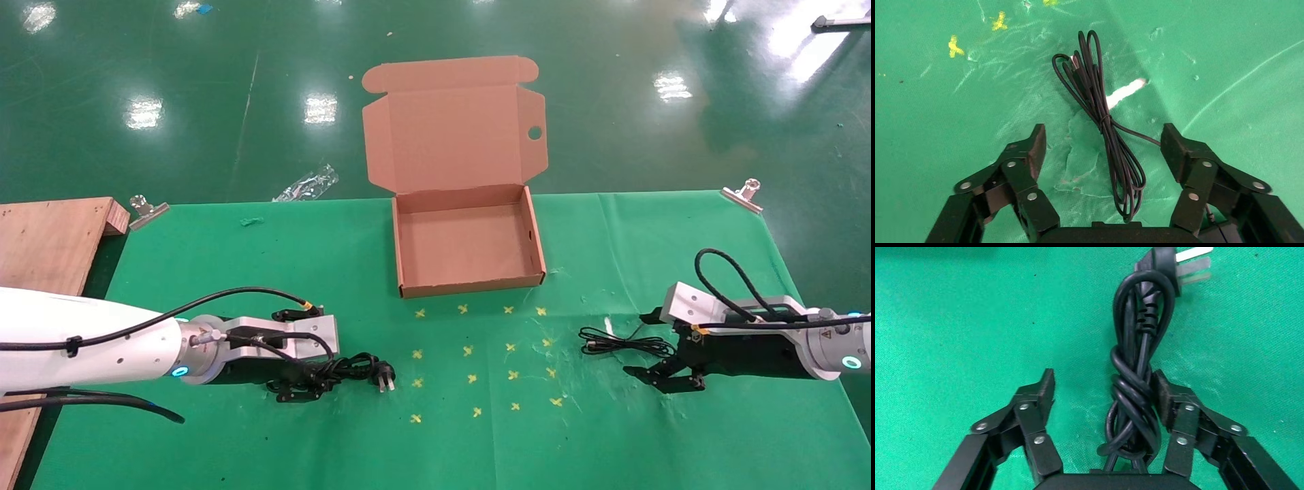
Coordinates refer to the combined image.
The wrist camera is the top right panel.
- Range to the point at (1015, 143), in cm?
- 12.6 cm.
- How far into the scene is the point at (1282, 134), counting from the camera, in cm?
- Approximately 17.1 cm.
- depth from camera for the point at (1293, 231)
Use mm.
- Roughly 72 mm from the viewpoint.
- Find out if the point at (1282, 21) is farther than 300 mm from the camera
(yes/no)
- No
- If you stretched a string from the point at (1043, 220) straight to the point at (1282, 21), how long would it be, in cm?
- Around 22.7 cm.
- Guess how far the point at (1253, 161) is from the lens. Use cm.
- Depth: 17.0 cm.
